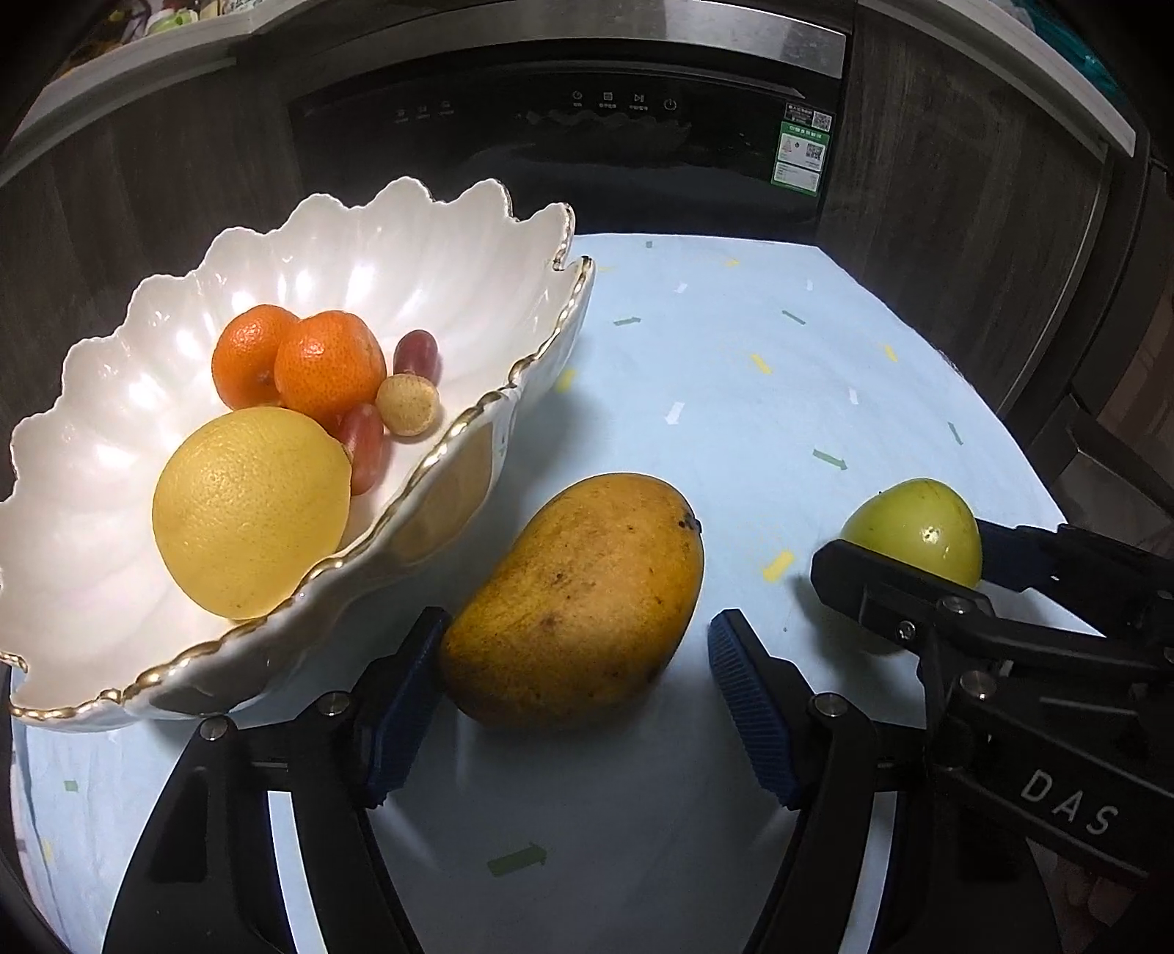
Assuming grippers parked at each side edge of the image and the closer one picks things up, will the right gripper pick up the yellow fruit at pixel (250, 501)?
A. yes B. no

B

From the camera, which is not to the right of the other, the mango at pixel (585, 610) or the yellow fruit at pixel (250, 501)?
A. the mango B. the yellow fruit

B

